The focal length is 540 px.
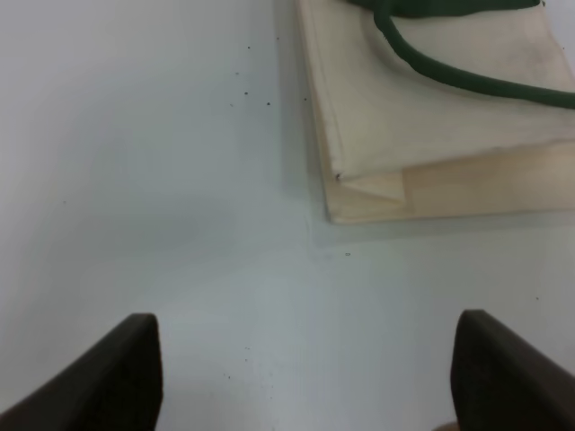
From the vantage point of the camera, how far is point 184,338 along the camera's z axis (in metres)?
0.374

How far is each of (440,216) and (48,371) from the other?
0.984 ft

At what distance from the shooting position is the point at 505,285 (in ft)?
1.282

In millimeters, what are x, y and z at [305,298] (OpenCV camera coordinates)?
(14, 61, 388)

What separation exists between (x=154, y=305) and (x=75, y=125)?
0.639 feet

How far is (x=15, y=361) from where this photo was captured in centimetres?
36.8

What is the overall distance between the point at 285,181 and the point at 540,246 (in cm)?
19.9

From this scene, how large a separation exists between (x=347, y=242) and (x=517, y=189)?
0.143 meters

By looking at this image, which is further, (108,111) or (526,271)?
(108,111)

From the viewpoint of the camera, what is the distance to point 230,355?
14.46 inches

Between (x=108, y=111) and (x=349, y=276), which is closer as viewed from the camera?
(x=349, y=276)

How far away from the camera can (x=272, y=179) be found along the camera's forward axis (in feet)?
1.465

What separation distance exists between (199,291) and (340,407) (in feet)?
0.415

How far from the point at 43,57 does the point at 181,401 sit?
36.4cm

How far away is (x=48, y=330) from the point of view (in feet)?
1.246

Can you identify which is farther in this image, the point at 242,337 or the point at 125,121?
the point at 125,121

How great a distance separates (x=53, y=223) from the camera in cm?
42.8

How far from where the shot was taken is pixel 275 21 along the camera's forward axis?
55.4 centimetres

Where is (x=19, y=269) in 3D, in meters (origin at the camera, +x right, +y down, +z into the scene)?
(-0.197, 0.042, 0.407)

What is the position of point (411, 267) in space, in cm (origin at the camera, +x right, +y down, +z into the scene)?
(9.1, 4.0, 40.0)

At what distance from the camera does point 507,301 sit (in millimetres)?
384
